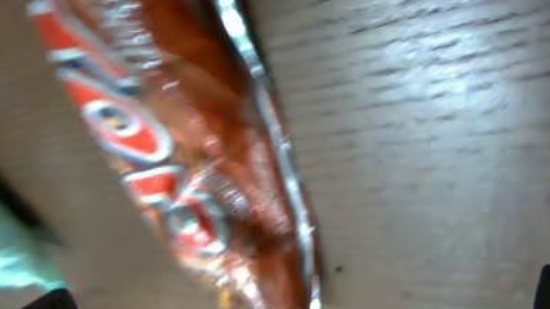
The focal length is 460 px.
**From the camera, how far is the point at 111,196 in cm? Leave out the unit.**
17.9

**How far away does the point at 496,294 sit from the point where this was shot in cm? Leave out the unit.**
12.8

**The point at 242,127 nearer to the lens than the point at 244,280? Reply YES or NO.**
YES.

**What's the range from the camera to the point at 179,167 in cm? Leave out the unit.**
10.6

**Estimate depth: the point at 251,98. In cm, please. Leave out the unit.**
10.0

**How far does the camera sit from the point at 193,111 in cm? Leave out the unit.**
9.4

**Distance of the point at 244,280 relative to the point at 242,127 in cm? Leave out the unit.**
5.0

